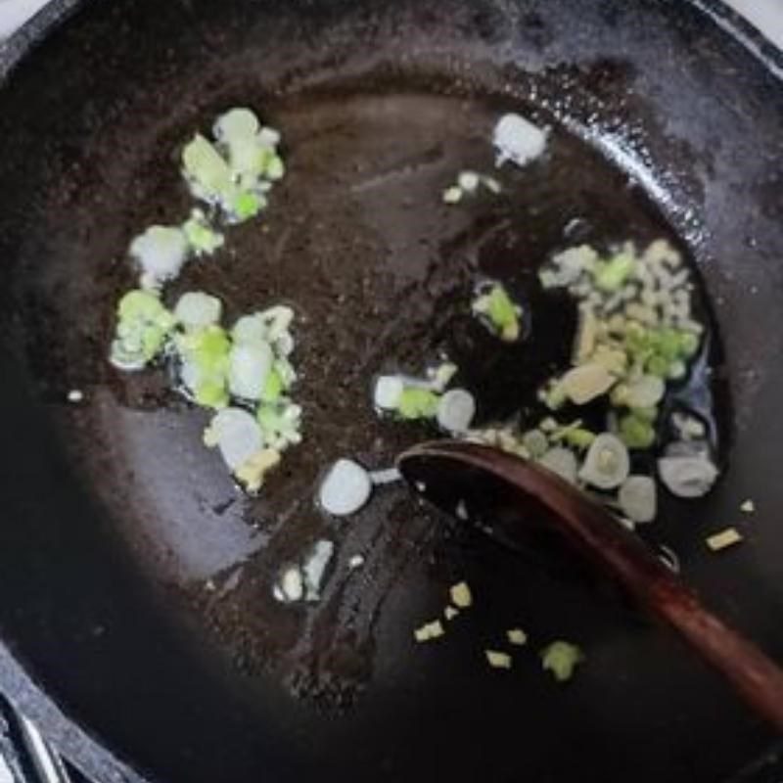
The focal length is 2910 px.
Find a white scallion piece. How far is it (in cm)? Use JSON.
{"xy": [160, 253], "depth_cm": 71.4}
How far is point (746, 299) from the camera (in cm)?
73.0
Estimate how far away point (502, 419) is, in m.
0.706
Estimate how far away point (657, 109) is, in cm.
74.0
